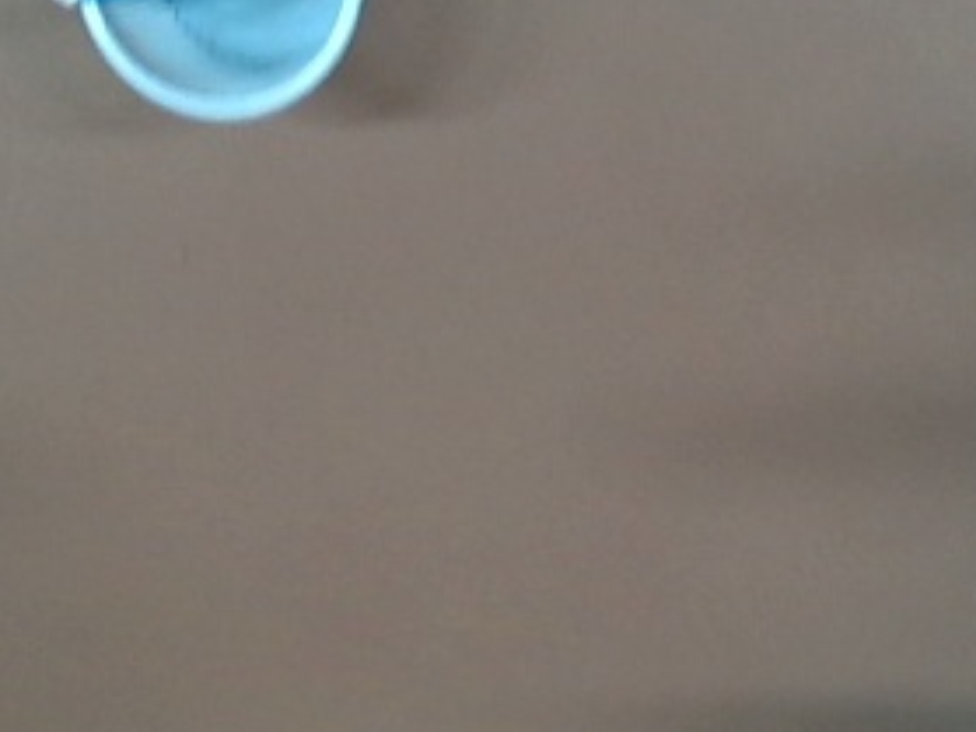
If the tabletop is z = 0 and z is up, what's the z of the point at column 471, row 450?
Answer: Roughly 0.0 inches
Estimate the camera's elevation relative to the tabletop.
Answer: Roughly 21.1 inches
